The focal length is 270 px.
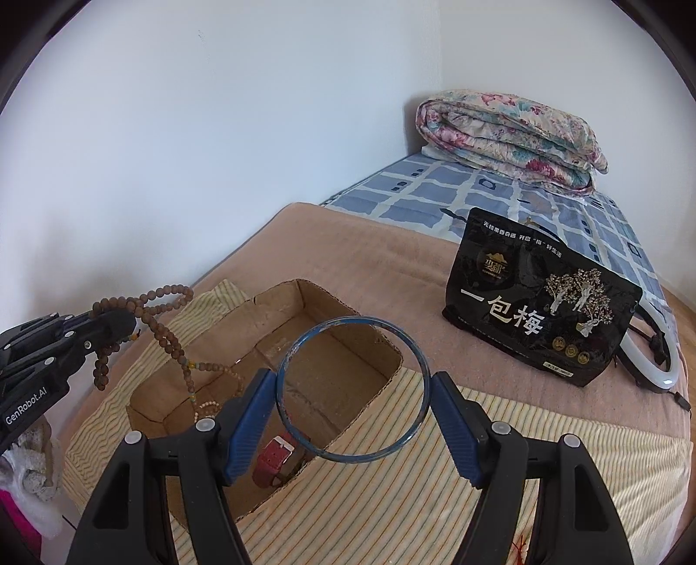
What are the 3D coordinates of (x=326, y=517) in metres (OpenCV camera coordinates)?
(-0.021, 0.196, 0.184)

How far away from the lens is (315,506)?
0.19m

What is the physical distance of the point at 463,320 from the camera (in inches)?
12.69

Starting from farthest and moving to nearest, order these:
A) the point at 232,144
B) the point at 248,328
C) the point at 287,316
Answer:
the point at 232,144 → the point at 287,316 → the point at 248,328

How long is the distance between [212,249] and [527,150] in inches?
40.11

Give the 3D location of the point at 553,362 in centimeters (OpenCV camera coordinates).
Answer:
(24.4, 7.2, 24.8)

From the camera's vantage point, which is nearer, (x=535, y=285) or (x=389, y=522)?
(x=389, y=522)

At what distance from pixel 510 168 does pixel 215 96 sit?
3.071ft

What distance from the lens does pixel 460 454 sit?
0.07 m

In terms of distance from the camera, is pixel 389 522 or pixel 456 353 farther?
pixel 456 353

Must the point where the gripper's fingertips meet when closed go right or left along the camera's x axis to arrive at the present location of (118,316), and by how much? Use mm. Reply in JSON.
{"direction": "left", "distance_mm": 142}

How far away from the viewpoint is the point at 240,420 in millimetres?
77

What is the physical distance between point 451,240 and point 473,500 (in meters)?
0.43

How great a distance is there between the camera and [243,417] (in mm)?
79

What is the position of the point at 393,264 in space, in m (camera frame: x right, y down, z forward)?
(0.070, -0.060, 0.425)

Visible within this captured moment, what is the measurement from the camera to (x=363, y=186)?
71.6 centimetres

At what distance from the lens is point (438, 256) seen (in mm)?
426

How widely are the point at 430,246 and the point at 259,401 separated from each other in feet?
1.36

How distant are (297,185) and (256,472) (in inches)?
22.25

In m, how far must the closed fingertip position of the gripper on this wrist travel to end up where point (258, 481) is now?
0.14

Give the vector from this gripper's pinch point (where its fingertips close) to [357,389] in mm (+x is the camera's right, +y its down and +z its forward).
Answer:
(7, 56, 144)

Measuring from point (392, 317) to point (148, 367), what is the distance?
360 millimetres

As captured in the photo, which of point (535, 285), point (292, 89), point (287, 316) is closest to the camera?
point (535, 285)

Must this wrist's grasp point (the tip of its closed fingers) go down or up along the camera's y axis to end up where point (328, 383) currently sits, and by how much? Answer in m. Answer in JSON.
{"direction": "down", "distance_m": 0.052}

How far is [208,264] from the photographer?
451mm

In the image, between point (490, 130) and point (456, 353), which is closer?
point (456, 353)

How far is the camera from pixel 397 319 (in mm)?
347
